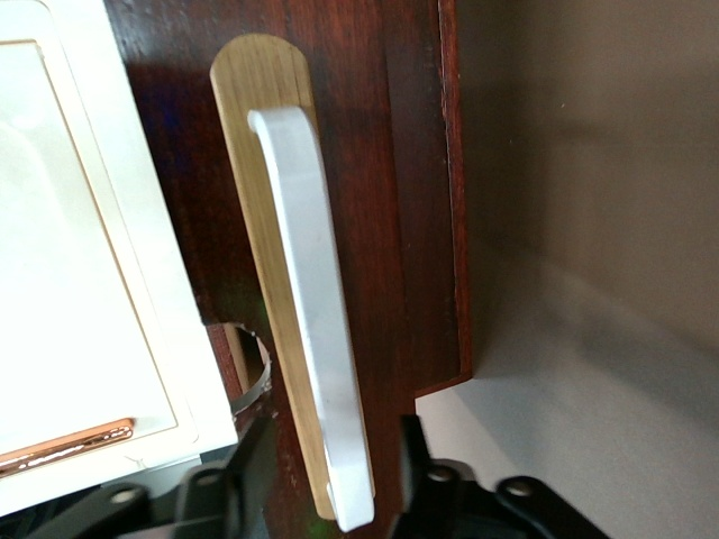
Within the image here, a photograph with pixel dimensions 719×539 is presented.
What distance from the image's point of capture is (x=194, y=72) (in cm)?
13.0

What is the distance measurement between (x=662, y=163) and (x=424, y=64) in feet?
0.573

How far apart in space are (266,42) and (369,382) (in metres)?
0.126

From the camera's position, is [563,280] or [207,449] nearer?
[563,280]

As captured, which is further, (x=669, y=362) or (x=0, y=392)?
(x=0, y=392)

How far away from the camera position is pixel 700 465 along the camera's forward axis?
0.628ft

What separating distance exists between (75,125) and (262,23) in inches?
7.26

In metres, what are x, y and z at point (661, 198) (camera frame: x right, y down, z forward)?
(0.123, -0.032, 0.179)

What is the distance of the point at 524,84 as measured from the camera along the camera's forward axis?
24.2 cm

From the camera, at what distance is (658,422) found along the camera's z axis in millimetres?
207

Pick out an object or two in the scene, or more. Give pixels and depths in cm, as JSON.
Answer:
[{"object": "pale wood strip", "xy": [239, 96], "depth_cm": 12.9}]

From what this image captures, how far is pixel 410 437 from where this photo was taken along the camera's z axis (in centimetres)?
13.5

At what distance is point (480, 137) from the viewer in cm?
29.7

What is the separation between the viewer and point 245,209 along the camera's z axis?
0.142 metres

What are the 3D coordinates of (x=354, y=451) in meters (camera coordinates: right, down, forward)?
(-0.003, 0.064, 0.159)

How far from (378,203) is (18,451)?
1.072ft

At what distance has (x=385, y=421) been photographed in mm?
185

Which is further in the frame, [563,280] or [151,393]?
[151,393]
